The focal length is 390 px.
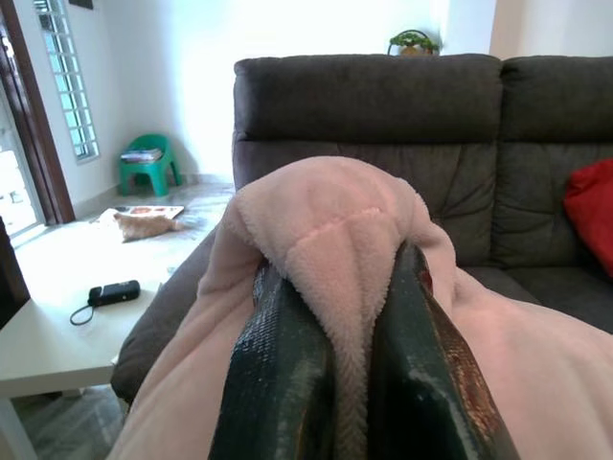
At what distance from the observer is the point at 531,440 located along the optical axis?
8.4cm

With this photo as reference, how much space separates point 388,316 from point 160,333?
60.4 cm

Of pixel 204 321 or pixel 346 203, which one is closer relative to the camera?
pixel 346 203

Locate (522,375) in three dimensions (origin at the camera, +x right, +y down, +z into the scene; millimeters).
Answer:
(53, 37, 97)

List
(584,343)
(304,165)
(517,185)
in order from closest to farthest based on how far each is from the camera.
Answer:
(304,165) → (584,343) → (517,185)

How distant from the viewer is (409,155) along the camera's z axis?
1.02 metres

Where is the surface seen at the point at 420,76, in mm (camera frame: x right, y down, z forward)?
(272, -381, 971)

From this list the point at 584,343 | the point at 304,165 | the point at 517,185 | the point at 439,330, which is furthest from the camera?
the point at 517,185

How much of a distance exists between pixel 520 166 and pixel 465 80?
0.27 meters

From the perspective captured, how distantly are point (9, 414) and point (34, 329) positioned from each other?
0.19 m

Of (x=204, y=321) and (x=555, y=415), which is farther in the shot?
(x=204, y=321)

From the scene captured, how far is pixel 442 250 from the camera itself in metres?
0.12

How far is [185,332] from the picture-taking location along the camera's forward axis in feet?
0.39

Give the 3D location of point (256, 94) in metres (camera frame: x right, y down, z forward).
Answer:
(-0.142, -0.346, 1.004)

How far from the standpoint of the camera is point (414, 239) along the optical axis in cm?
9.8

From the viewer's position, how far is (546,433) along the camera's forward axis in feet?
0.28

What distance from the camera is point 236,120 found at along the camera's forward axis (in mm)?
1069

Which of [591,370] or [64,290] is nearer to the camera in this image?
[591,370]

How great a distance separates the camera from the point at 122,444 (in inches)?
3.97

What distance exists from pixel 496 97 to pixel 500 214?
0.30 meters

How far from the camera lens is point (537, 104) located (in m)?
0.99

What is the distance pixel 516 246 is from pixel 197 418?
1.09 meters

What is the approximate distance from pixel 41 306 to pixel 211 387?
121.3 centimetres
